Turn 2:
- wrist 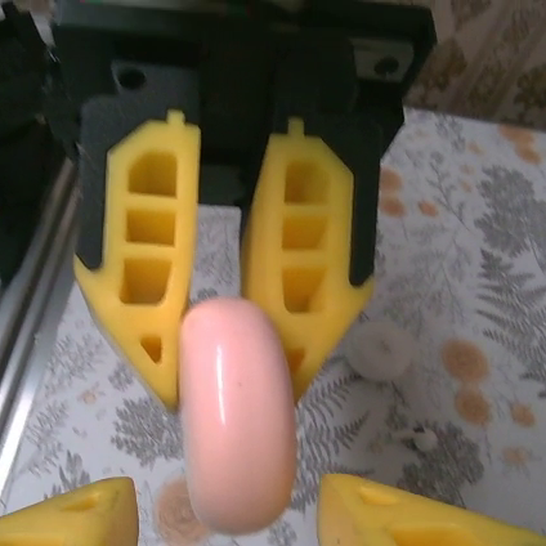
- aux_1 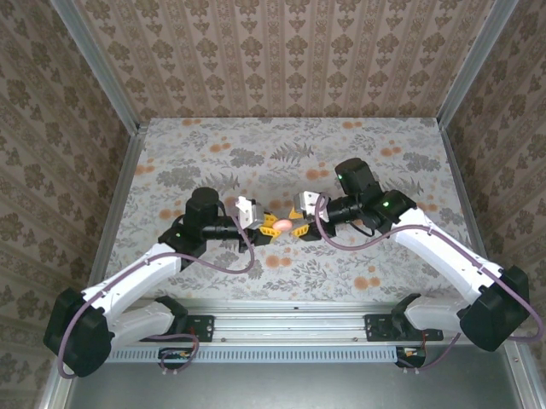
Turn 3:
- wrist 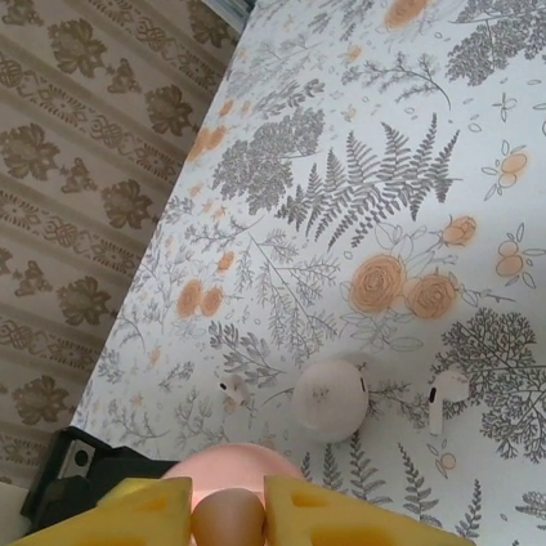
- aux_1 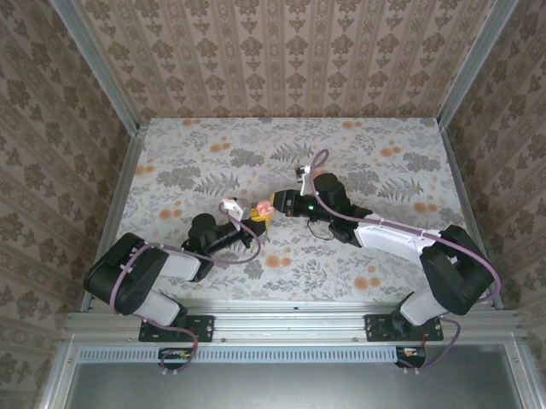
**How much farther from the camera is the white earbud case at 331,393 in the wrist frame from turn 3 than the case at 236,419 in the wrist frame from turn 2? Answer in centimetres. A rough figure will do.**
20 centimeters

